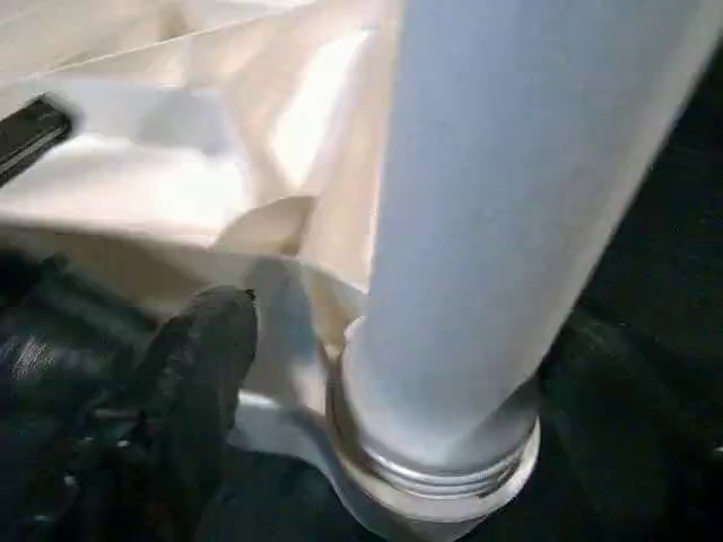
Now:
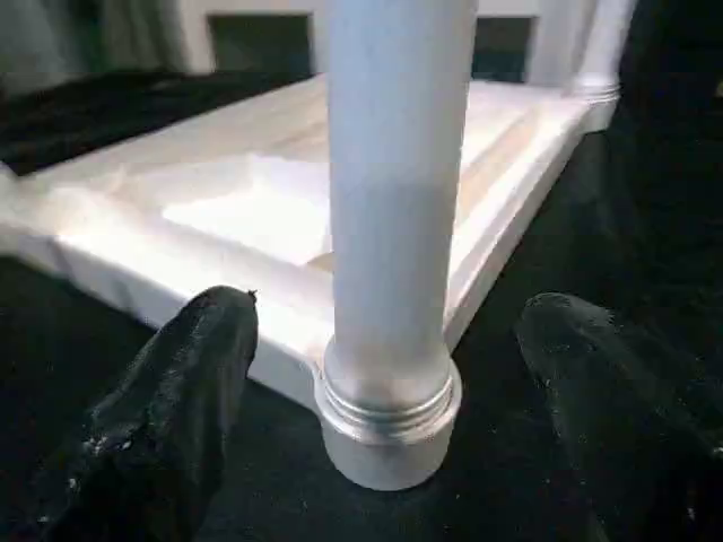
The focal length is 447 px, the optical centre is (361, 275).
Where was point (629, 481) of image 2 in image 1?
on the gripper
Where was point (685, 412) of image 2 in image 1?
on the gripper
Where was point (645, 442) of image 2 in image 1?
on the gripper
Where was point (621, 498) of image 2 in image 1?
on the gripper
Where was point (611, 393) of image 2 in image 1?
on the gripper
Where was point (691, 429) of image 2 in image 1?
on the gripper
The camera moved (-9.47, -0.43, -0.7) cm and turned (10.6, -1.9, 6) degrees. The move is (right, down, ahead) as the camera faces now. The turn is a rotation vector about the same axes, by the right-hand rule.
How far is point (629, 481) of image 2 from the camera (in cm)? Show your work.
In image 1: it moves with the camera, so can't triangulate
Depth by eye ≈ 7.1 cm
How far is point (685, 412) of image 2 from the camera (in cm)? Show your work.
In image 1: it moves with the camera, so can't triangulate
Depth by eye ≈ 6.4 cm
